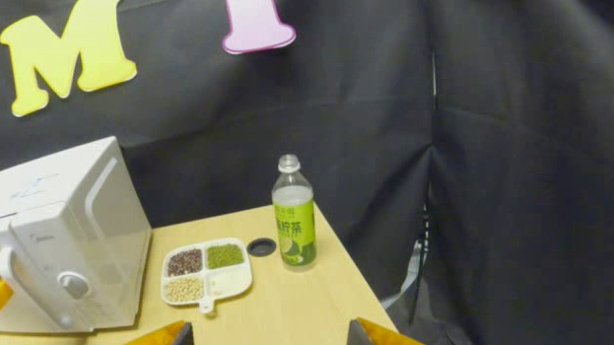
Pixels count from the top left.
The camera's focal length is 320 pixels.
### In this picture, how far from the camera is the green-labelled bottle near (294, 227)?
The camera is 44.7 cm from the green-labelled bottle near (294, 227).

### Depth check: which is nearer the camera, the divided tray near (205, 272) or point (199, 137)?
The divided tray near (205, 272), it seems.

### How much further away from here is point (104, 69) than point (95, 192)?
22.8 cm, approximately.

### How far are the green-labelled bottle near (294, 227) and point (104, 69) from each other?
The distance is about 60.4 cm.

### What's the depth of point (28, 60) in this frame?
Somewhere near 49.7 cm.

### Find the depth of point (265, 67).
About 67.9 cm.

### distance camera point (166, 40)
It's about 60.9 cm away.

